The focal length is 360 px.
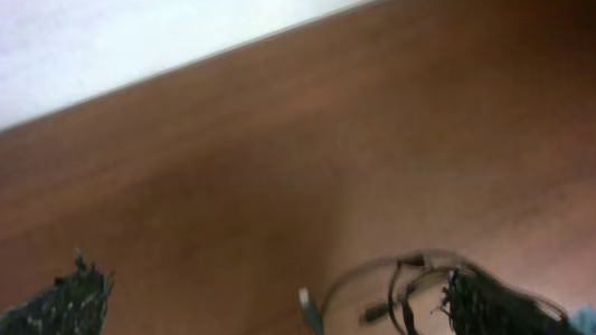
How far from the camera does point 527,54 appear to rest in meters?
0.615

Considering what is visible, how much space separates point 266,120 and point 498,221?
0.342 metres

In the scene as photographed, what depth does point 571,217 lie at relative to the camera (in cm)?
50.3

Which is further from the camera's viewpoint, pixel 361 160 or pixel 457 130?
pixel 457 130

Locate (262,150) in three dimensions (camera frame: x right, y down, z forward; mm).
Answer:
(-49, -24, 497)

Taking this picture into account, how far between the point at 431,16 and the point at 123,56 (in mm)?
499

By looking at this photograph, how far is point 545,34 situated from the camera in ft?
2.093

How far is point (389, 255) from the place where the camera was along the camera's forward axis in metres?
0.457

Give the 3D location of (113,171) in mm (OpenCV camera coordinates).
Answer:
(-241, 5, 464)

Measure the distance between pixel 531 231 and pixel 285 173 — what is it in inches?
13.23

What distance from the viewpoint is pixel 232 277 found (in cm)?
42.8

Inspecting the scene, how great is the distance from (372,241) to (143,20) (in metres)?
0.395

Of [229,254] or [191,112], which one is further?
[191,112]

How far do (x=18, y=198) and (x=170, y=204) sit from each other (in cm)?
18.8

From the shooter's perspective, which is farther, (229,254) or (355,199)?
(355,199)

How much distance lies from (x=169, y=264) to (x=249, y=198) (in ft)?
0.410

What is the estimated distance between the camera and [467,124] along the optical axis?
0.546 meters

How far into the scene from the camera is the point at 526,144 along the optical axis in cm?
54.2

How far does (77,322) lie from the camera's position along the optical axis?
0.080 meters

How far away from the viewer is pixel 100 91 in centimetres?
49.8

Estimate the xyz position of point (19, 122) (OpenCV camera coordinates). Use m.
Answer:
(-0.376, -0.061, 0.473)
